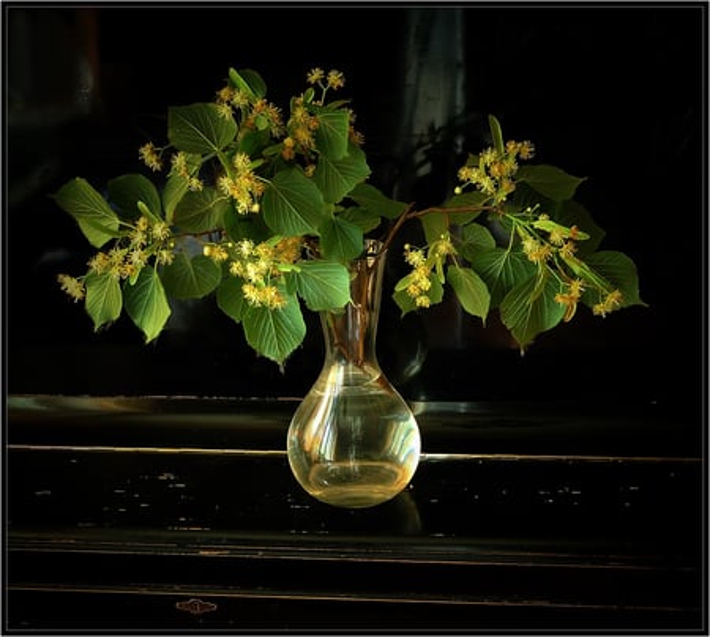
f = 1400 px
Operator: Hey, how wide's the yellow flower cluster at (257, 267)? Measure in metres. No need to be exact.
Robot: about 0.06 metres
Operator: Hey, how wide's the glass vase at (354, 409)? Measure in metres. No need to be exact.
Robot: about 0.09 metres
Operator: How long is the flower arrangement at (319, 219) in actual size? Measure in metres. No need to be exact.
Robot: about 0.44 metres
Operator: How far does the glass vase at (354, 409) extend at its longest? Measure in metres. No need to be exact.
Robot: about 0.21 metres
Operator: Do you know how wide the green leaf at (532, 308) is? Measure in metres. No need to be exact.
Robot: about 0.05 metres
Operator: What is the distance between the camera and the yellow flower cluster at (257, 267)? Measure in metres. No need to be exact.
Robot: about 1.01 metres
